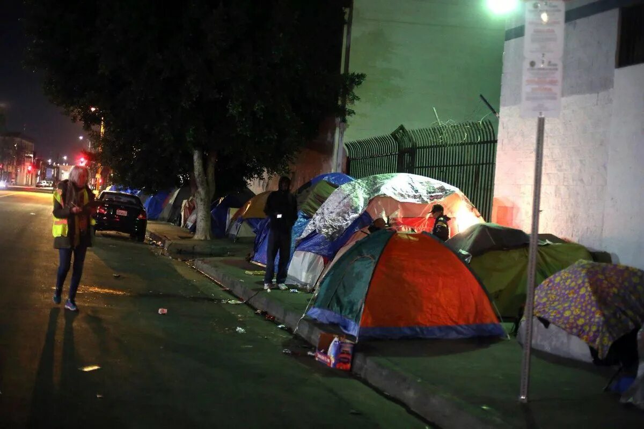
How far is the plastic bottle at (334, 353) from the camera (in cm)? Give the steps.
Edges: (337, 336), (330, 366)
True span ≈ 32.9 cm
Span in the image = √((337 − 330)² + (366 − 336)²) = 31 px
Focal length ≈ 690 px
Distance from the camera = focal length × true span ÷ span in the image = 690 × 32.9 ÷ 31 = 732.3 cm
